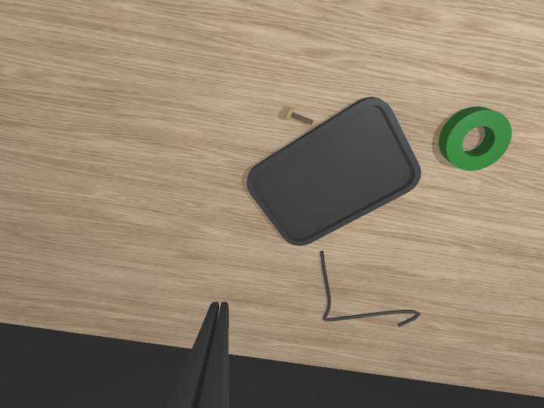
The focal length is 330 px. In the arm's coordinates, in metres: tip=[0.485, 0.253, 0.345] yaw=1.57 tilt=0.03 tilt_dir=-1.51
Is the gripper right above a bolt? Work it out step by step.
Bolt: at (297, 116)
Where the gripper would land: (261, 131)
Offset right in the image ≈ 0.039 m
Offset up in the image ≈ 0.017 m
Image right, in the arm's axes = (cos(yaw), sin(yaw)) = (cos(1.57), sin(1.57)) = (0.001, 1.000)
Image up, in the arm's axes = (-sin(yaw), cos(yaw)) = (-1.000, 0.001)
Move = offset right × image right + offset up × image up = 0.039 × (0.001, 1.000) + 0.017 × (-1.000, 0.001) = (-0.017, 0.039) m
Goal = tip + move = (0.485, 0.253) + (-0.017, 0.039) = (0.468, 0.292) m
Distance to move = √((-0.017)² + 0.039²) = 0.043 m
Lined up (within 0.02 m)? 0.043 ≥ 0.02, so no
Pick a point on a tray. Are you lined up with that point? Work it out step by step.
Tray: at (335, 172)
Where the gripper would land: (261, 131)
Offset right in the image ≈ 0.084 m
Offset up in the image ≈ -0.048 m
Image right, in the arm's axes = (cos(yaw), sin(yaw)) = (cos(1.57), sin(1.57)) = (0.001, 1.000)
Image up, in the arm's axes = (-sin(yaw), cos(yaw)) = (-1.000, 0.001)
Move = offset right × image right + offset up × image up = 0.084 × (0.001, 1.000) + (-0.048) × (-1.000, 0.001) = (0.048, 0.084) m
Goal = tip + move = (0.485, 0.253) + (0.048, 0.084) = (0.533, 0.337) m
Distance to move = √(0.048² + 0.084²) = 0.097 m
Lined up (within 0.02 m)? 0.097 ≥ 0.02, so no
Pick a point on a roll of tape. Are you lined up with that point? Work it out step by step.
Roll of tape: at (489, 144)
Where the gripper would land: (261, 131)
Offset right in the image ≈ 0.240 m
Offset up in the image ≈ -0.013 m
Image right, in the arm's axes = (cos(yaw), sin(yaw)) = (cos(1.57), sin(1.57)) = (0.001, 1.000)
Image up, in the arm's axes = (-sin(yaw), cos(yaw)) = (-1.000, 0.001)
Move = offset right × image right + offset up × image up = 0.240 × (0.001, 1.000) + (-0.013) × (-1.000, 0.001) = (0.013, 0.240) m
Goal = tip + move = (0.485, 0.253) + (0.013, 0.240) = (0.498, 0.493) m
Distance to move = √(0.013² + 0.240²) = 0.240 m
Lined up (within 0.02 m)? 0.240 ≥ 0.02, so no
